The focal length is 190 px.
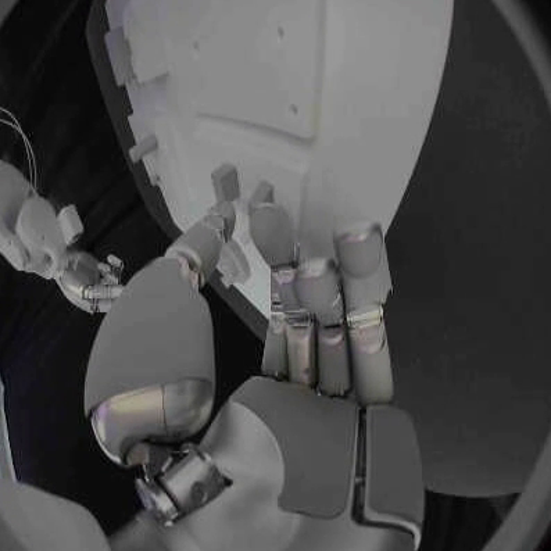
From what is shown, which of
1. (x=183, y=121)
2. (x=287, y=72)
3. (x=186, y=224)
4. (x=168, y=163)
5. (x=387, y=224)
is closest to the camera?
(x=287, y=72)

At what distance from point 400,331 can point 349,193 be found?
96 millimetres

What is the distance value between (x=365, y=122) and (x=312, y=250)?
8.3cm

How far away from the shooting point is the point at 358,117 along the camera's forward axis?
0.070 m

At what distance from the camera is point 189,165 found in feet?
0.588

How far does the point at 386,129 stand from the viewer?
6.6cm

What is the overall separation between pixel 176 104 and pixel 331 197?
0.162 meters

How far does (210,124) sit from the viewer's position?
129 mm

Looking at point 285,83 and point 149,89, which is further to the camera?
point 149,89

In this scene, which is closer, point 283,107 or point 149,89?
point 283,107

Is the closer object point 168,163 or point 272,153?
point 272,153

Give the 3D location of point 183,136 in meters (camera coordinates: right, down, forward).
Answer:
(-0.093, -0.115, 0.159)

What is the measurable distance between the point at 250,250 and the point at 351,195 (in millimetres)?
127

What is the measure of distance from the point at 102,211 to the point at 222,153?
58.39 inches

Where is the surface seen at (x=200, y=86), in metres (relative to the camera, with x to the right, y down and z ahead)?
(-0.053, -0.111, 0.103)

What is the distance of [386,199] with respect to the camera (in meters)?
0.084

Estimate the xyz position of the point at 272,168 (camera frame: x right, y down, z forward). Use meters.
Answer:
(-0.001, -0.054, 0.111)

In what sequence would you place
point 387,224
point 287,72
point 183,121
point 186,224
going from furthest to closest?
point 186,224, point 183,121, point 387,224, point 287,72

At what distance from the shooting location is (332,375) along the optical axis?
86mm

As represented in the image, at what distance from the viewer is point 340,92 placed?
0.068 metres

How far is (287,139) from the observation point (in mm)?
100

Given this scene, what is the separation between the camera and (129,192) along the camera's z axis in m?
1.068

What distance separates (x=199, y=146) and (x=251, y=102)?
0.259 ft
